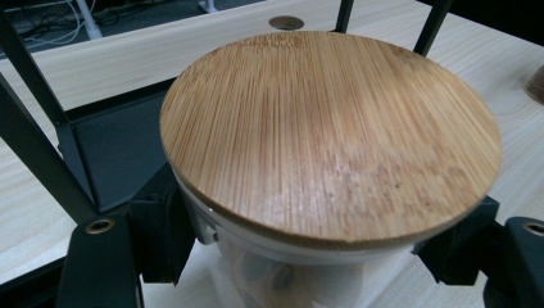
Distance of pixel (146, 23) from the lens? around 68.6 inches
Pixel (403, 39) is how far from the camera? around 14.4 inches
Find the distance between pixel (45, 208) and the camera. around 7.1 inches
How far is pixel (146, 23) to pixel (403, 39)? around 71.2 inches
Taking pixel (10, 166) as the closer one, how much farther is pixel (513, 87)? around 3.9 inches
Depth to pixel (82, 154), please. around 7.4 inches
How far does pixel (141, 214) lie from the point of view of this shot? around 2.5 inches
